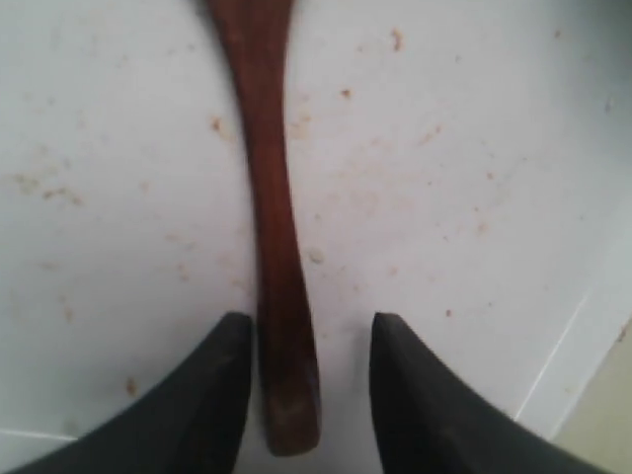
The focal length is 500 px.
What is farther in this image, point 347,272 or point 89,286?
point 347,272

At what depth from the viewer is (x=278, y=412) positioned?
0.428 feet

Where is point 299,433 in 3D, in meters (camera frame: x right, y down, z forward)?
(-0.004, 0.052, 0.135)

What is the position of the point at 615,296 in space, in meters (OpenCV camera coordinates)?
(0.107, 0.021, 0.181)

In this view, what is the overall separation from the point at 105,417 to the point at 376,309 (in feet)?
0.241

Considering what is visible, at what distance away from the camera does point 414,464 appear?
0.272 ft

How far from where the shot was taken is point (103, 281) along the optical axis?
0.355ft

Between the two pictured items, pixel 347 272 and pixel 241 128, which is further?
pixel 347 272

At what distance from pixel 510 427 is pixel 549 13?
0.339 ft

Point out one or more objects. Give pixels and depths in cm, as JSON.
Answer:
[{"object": "dark reddish-brown spoon", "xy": [271, 196], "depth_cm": 11.1}, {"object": "white tray", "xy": [449, 146], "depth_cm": 13.0}]

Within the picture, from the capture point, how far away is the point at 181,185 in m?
0.106

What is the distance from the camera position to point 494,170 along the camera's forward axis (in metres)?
0.139

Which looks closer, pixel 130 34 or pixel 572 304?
pixel 130 34

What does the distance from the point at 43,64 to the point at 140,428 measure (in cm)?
6.5

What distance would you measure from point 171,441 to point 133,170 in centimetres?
5.5

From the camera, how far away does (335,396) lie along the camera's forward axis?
0.489 feet

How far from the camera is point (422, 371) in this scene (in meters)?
0.090

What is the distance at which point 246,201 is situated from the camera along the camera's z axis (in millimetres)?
113
